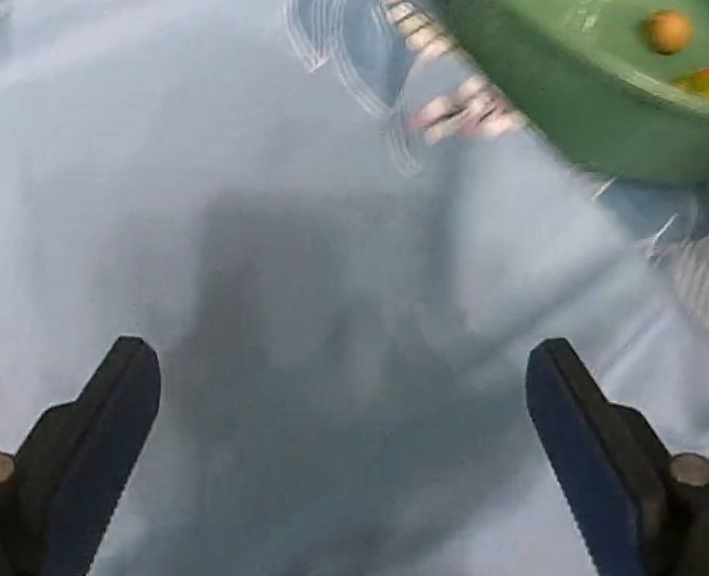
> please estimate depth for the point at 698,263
~0.233 m
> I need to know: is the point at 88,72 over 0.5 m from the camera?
Nope
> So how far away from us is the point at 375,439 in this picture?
~0.196 m
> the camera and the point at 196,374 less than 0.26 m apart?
Yep
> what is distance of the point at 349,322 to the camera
~0.217 m
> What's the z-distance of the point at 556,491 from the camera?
~0.190 m
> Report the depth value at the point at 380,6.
~0.251 m
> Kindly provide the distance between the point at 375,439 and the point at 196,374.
~0.066 m
